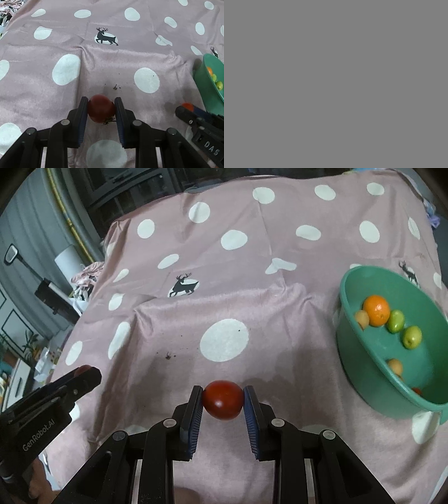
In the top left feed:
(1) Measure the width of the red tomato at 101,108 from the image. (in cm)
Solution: 2.6 centimeters
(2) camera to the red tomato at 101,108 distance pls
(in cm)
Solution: 10.7 centimeters
